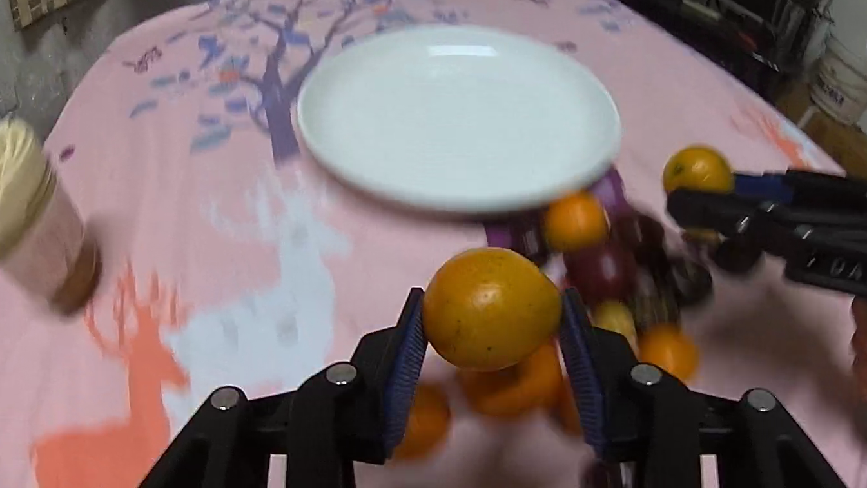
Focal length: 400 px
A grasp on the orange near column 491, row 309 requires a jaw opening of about 3.8 cm.
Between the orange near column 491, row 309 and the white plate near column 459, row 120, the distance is 23.8 cm.
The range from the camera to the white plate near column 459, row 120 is 32.1 cm.
